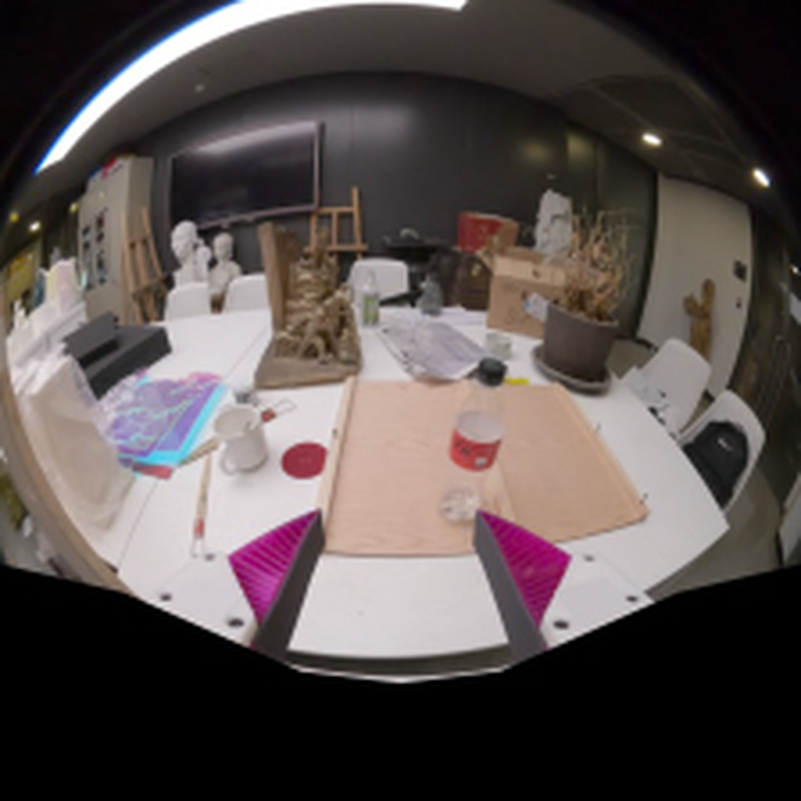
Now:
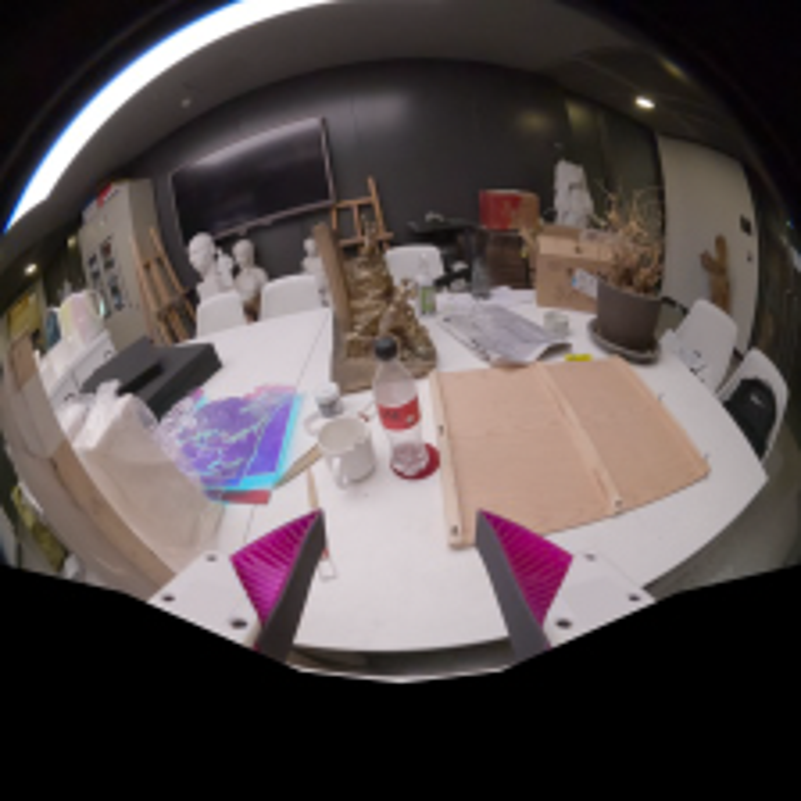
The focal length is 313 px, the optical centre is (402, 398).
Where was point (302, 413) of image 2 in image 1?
[221, 401]
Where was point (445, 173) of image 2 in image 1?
[429, 191]
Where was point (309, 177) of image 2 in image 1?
[298, 179]
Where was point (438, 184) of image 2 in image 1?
[420, 201]
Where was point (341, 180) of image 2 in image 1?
[327, 187]
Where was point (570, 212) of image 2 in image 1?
[549, 243]
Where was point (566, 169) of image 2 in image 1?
[552, 200]
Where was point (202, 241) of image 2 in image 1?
[186, 228]
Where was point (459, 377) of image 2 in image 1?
[377, 386]
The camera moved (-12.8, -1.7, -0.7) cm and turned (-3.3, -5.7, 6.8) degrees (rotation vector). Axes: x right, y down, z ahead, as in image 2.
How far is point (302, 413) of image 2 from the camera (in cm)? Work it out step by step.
Same point in image 1: (221, 401)
Lens distortion: too large to triangulate
Depth by eye ≈ 69.8 cm
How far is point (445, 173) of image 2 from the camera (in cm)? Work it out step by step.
Same point in image 1: (429, 191)
Lens distortion: too large to triangulate
Depth by eye ≈ 205.6 cm
